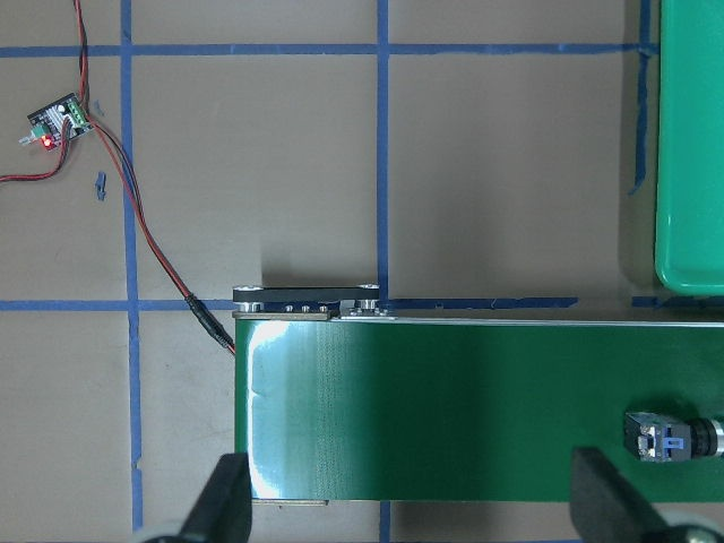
### Guess how far the spot at (25, 175) is from the lens. (Unit: centimetres)
49.2 centimeters

### What's the camera depth reading for the spot at (404, 525) (centimetres)?
51.0 centimeters

### From the viewpoint of this shot, is the spot at (394, 261) under 40 centimeters away? Answer yes or no.
no

